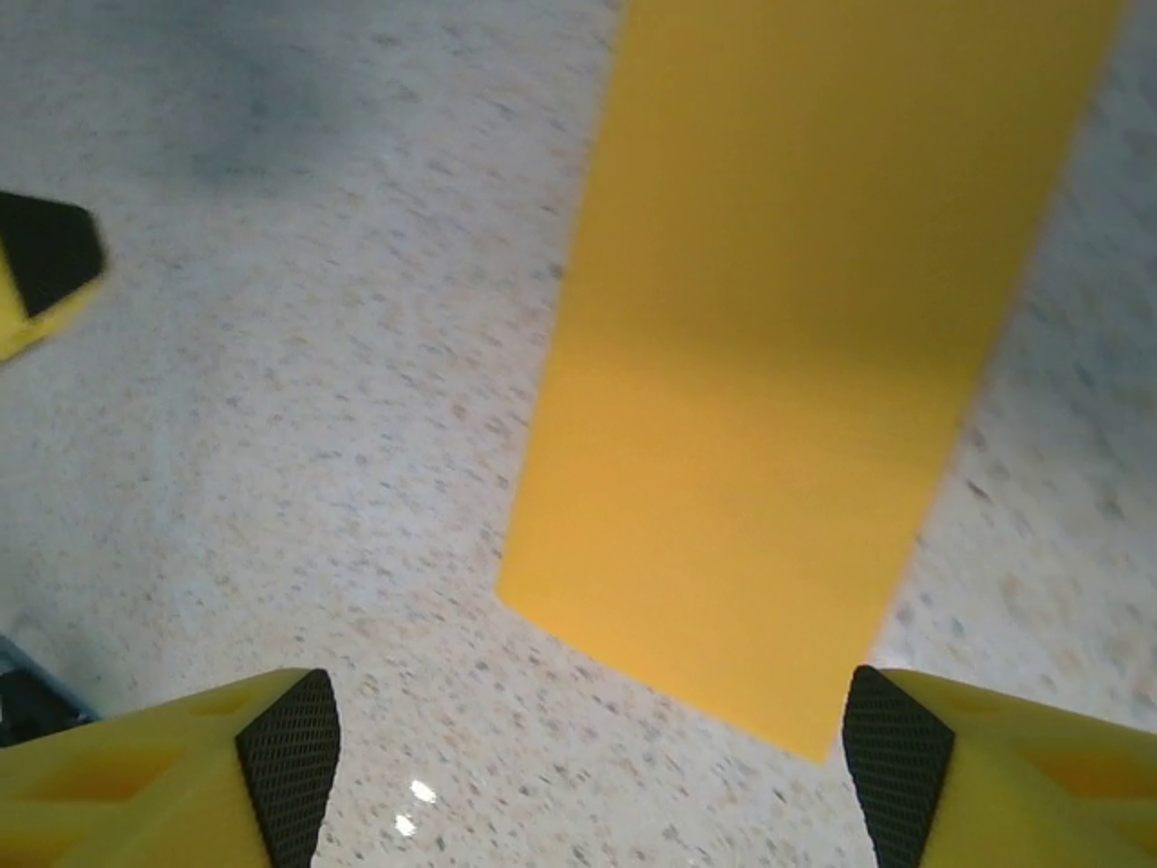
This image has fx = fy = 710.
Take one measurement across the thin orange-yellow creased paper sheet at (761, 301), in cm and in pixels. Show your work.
Actual span ≈ 9.7 cm
Edges: (577, 230), (975, 384)
Span in pixels = √((975 - 577)² + (384 - 230)²) = 427 px
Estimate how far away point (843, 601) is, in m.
0.15
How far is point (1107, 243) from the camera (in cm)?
12.3
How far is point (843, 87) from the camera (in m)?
0.14
